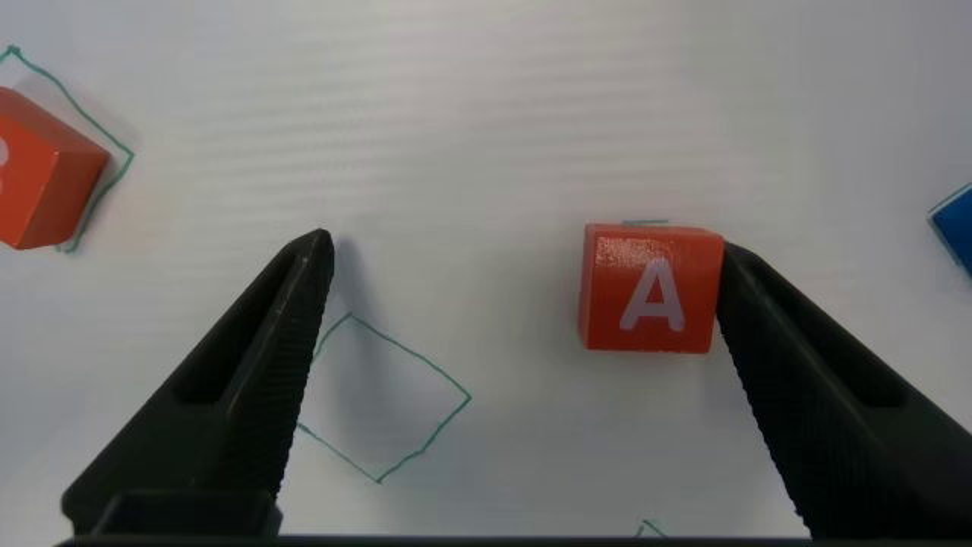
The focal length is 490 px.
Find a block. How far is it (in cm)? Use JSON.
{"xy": [653, 265], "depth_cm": 11.2}
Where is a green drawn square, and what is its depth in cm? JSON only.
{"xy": [350, 318], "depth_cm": 13.6}
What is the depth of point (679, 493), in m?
0.14
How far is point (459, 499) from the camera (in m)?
0.15
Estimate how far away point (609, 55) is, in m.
0.12
